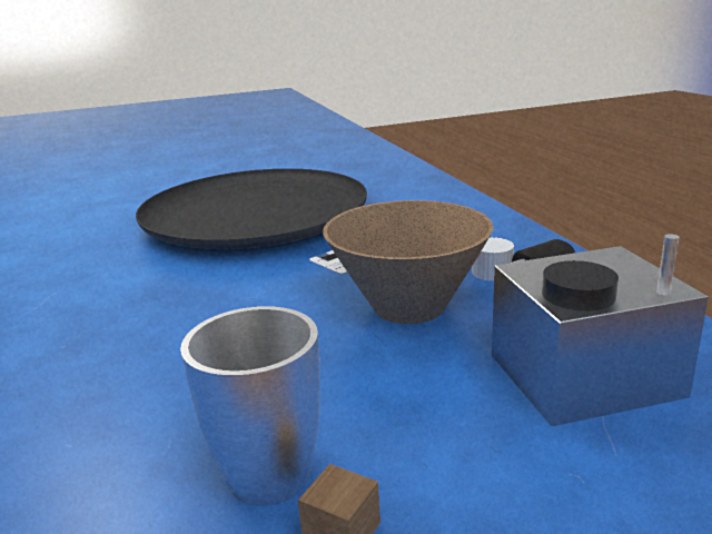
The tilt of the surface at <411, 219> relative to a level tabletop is 63 deg.
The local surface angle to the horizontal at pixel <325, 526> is 90 deg.
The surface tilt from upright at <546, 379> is 0 deg.
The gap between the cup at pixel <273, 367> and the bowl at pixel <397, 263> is 4.7 in.
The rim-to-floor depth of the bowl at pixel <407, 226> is 2.8 in.
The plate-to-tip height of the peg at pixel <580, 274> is 0.5 in.
